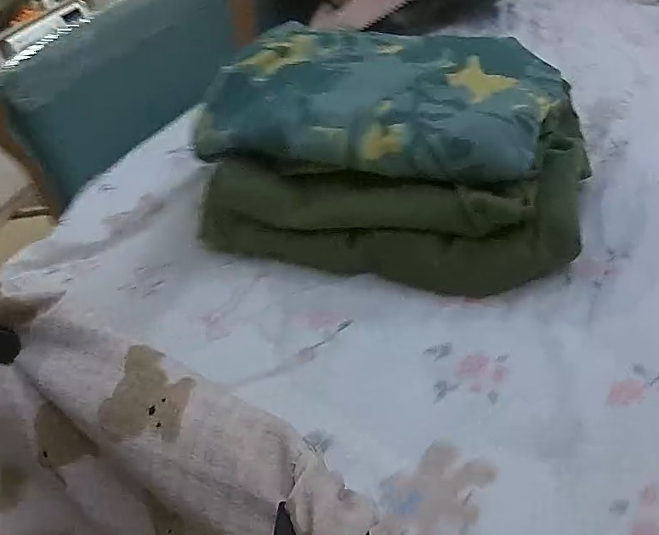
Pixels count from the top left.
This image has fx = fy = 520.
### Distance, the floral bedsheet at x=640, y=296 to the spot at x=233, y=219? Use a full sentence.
The actual distance between the floral bedsheet at x=640, y=296 and the spot at x=233, y=219 is close to 28.5 cm.

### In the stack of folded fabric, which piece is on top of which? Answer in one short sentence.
The patterned folded fabric is on top of the plain folded fabric.

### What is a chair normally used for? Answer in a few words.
Sitting on

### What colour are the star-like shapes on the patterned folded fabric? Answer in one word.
Yellow

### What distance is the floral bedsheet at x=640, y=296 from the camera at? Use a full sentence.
From where the picture was taken, the floral bedsheet at x=640, y=296 is about 27.9 cm away.

